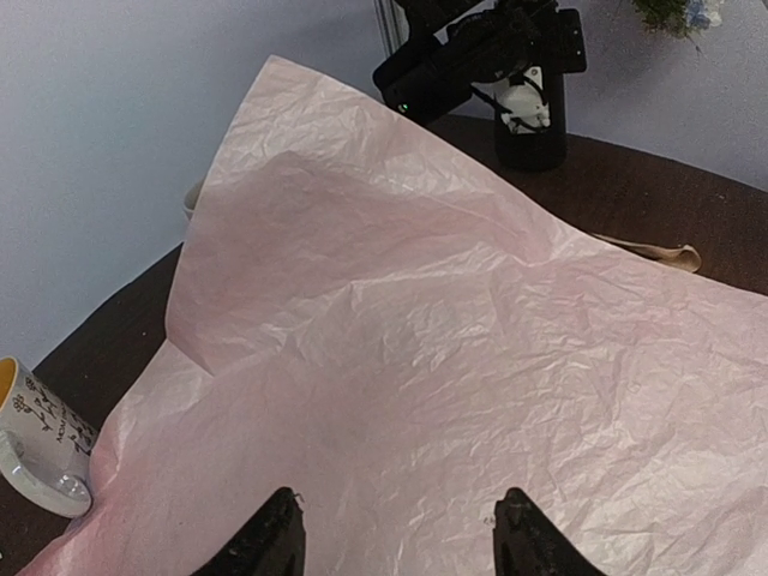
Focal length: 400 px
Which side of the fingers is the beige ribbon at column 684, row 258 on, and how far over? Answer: Right: 27 centimetres.
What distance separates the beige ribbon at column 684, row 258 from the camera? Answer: 32 centimetres.
